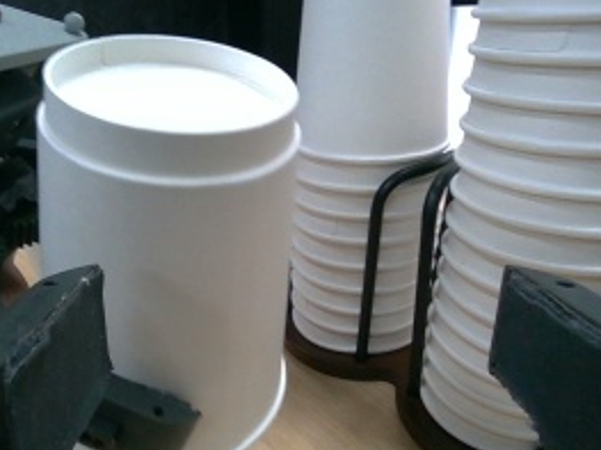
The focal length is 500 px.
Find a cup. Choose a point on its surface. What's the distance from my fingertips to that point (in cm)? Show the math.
Where the fingertips would meet: at (294, 291), depth ~ 11.2 cm
Cup: at (170, 131), depth ~ 9.8 cm
Ahead = object depth - fingertip depth = 9.8 - 11.2 = -1.4 cm
Right of the fingertips ~ -2.6 cm
Down from the fingertips ~ -3.2 cm
Distance = sqrt(ahead**2 + right**2 + down**2) = sqrt((-1.4)**2 + (-2.6)**2 + (-3.2)**2) = 4.4 cm
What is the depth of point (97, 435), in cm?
12.7
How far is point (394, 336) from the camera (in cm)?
29.3
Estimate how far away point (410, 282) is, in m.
0.28
